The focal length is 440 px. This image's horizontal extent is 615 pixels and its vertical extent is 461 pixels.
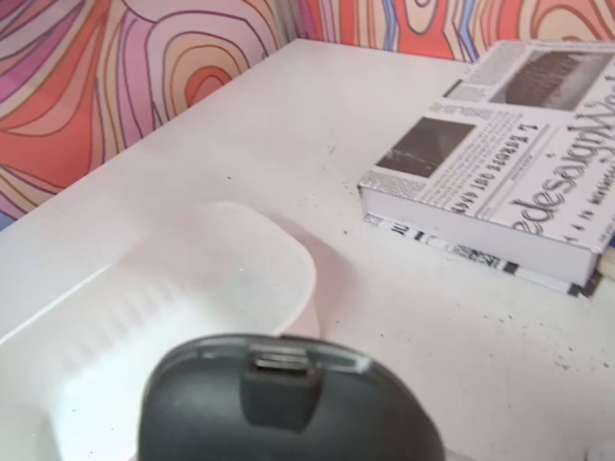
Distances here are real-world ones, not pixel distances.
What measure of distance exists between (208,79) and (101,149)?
21.1cm

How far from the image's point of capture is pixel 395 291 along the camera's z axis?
0.339 m

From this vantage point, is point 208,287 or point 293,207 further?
point 293,207

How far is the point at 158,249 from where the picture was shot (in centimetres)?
38.1

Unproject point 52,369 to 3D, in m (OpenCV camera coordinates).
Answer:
(-0.207, 0.106, 0.340)

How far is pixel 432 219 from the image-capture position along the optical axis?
0.351 meters

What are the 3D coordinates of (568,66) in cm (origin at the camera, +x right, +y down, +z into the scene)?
(23.7, -13.7, 42.4)

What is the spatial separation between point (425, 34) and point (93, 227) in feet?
1.651

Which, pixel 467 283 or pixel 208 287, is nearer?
pixel 467 283

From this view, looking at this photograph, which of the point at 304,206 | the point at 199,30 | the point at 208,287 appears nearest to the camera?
the point at 208,287

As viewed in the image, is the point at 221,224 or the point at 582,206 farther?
the point at 221,224

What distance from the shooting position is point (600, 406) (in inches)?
9.58

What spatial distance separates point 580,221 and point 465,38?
15.15 inches

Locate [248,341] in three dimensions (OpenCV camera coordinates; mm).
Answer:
(-12, 21, 85)

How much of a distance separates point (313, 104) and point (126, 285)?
0.349 m

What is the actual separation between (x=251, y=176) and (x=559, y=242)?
32.6 cm

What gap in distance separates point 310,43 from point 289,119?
0.240 m

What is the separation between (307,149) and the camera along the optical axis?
52.4 cm

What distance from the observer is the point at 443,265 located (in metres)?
0.346

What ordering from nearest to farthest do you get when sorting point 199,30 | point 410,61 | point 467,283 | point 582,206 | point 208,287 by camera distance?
1. point 582,206
2. point 467,283
3. point 208,287
4. point 410,61
5. point 199,30

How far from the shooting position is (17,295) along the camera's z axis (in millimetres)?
463

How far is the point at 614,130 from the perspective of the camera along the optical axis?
1.131 feet

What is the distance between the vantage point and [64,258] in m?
0.490
